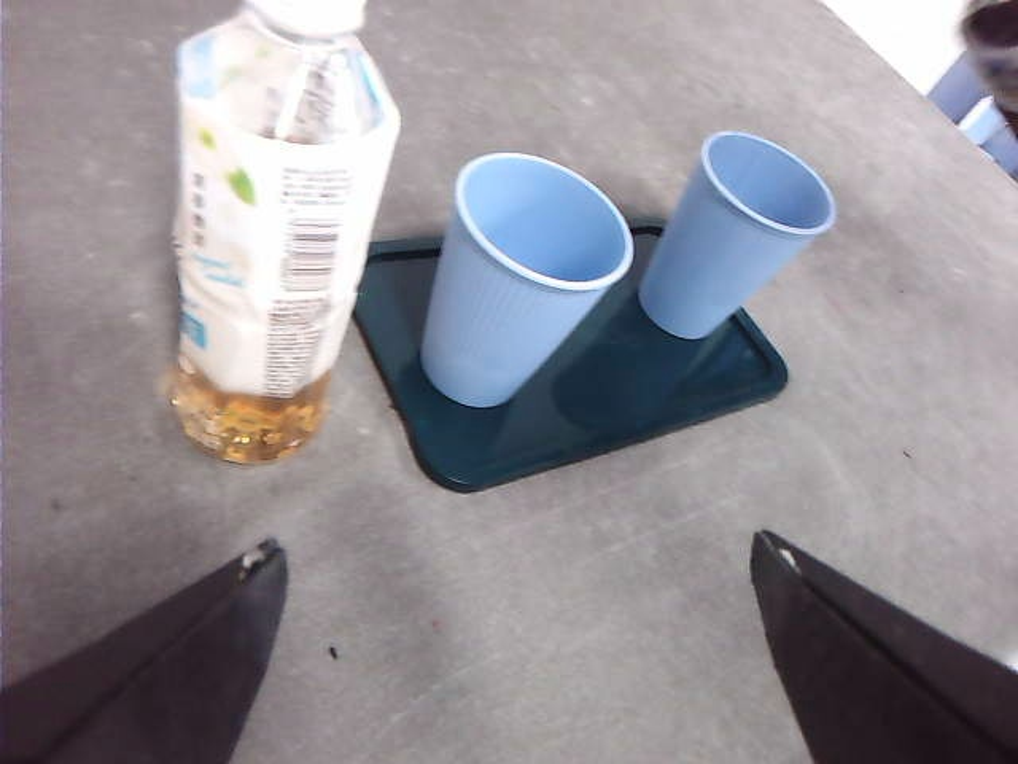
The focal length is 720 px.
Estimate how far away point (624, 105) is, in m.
0.63
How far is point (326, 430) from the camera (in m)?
0.34
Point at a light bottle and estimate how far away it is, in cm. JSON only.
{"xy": [277, 239], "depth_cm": 22.0}
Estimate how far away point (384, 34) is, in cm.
56.4
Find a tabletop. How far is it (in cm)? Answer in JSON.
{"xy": [605, 573], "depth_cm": 35.2}
